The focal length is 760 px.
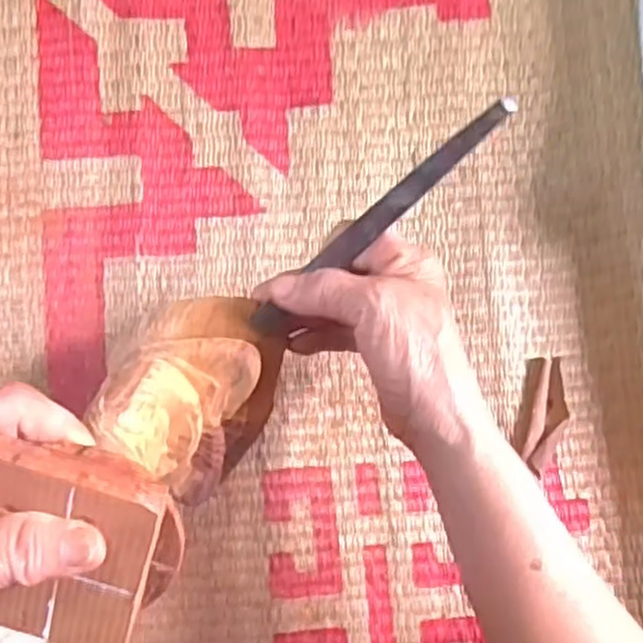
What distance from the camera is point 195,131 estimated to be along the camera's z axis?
1.584 ft

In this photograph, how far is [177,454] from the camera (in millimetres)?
376

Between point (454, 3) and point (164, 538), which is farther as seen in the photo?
point (454, 3)

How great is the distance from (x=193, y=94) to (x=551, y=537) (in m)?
0.339

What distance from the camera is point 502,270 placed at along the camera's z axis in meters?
0.464

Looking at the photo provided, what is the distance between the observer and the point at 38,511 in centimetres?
25.9

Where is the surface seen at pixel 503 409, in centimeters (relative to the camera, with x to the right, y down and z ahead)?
(11.0, 5.4, 45.4)

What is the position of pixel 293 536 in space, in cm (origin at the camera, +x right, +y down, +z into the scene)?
(-1.6, 12.8, 44.5)

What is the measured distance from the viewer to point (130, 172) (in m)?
0.476

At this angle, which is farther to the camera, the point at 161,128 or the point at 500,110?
the point at 161,128

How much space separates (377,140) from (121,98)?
0.533 feet

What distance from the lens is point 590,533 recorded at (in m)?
0.447

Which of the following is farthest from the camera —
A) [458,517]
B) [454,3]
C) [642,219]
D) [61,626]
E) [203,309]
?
[454,3]

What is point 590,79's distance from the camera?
1.539 feet

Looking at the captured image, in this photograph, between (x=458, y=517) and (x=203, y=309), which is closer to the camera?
(x=458, y=517)

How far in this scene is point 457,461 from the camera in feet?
1.094

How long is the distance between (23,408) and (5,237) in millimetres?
236

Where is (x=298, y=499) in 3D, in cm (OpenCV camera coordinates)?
(-1.4, 10.7, 44.9)

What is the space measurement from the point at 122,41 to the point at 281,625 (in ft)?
1.218

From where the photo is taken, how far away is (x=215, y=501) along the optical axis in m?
0.449

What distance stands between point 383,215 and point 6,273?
245 mm

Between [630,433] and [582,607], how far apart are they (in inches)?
6.28

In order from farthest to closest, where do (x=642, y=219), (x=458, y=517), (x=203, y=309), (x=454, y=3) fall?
(x=454, y=3) > (x=642, y=219) > (x=203, y=309) > (x=458, y=517)
